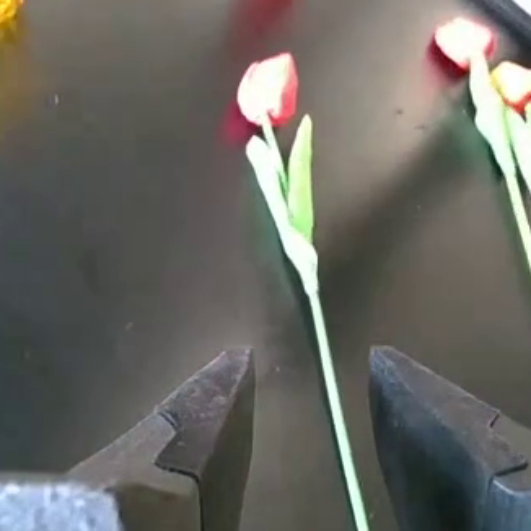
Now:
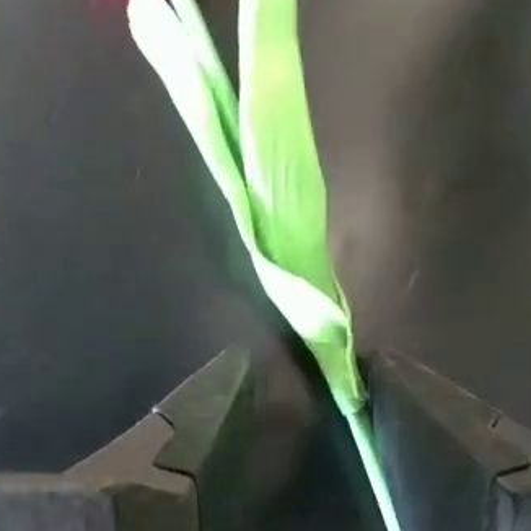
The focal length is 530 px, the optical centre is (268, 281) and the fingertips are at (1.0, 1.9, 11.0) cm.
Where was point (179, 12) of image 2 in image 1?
[270, 145]
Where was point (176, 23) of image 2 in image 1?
[268, 149]
